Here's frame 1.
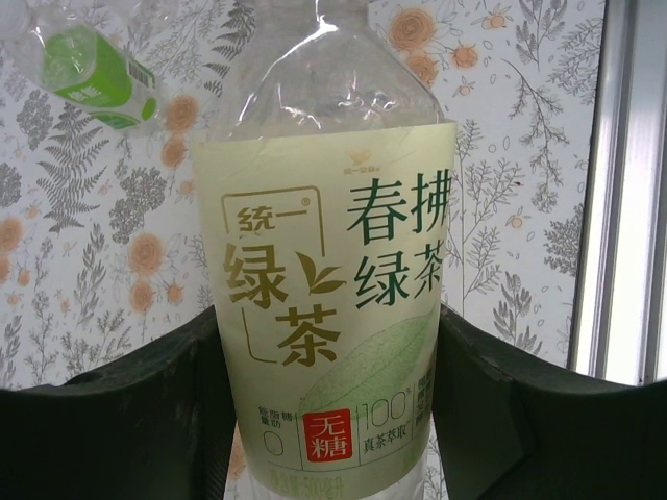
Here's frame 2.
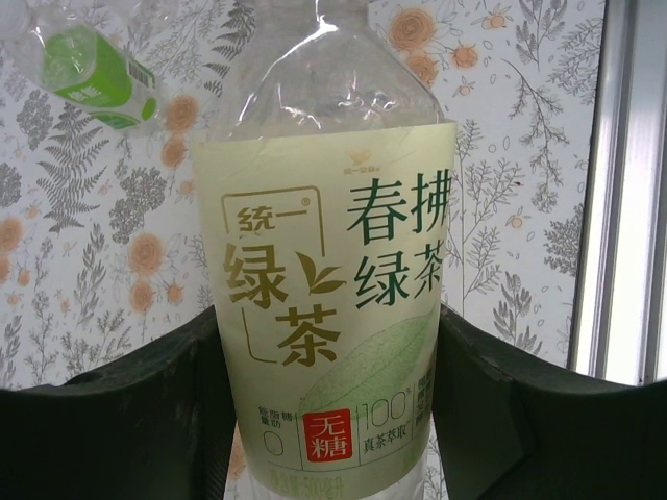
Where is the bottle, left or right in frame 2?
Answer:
left
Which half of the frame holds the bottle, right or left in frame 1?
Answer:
left
